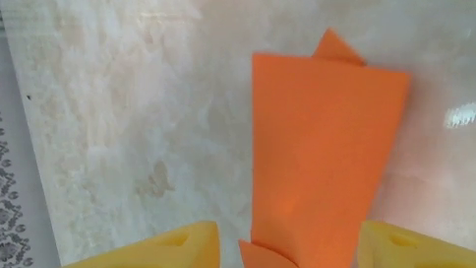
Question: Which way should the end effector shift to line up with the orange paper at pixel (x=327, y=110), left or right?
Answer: right

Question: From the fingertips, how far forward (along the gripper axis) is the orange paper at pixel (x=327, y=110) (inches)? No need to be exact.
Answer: 3

